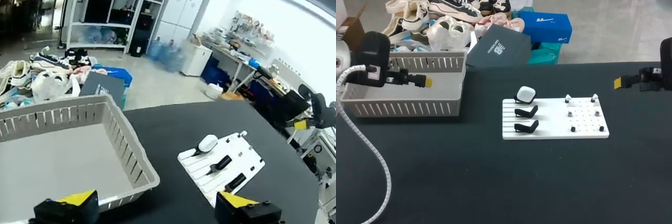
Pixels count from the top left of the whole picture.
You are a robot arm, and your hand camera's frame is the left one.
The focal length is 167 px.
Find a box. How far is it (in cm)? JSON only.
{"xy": [132, 162], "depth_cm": 30.3}
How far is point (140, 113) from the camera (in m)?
0.483
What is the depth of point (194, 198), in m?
0.329
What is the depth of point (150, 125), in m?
0.460
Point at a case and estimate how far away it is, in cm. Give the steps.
Position in the image: (207, 143)
Endpoints: (200, 151), (215, 135)
Span in pixels = √((215 − 200)² + (151 − 135)²) = 22 px
Actual span ≈ 5.4 cm
Depth = focal length × actual span / span in pixels = 167 × 5.4 / 22 = 41.0 cm
